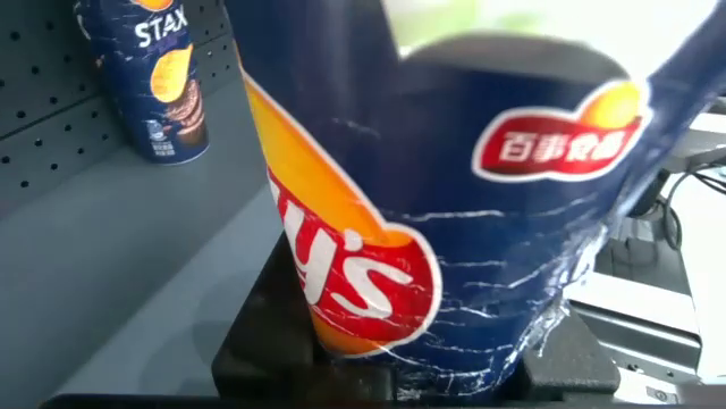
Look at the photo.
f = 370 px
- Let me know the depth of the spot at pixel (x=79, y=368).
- roughly 8.4 inches
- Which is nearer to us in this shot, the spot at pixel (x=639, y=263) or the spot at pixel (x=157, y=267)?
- the spot at pixel (x=157, y=267)
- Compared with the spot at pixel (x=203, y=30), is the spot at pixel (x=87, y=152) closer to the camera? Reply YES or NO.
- YES
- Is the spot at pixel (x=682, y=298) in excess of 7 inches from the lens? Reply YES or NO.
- YES
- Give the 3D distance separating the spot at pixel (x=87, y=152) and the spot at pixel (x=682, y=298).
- roughly 23.6 inches
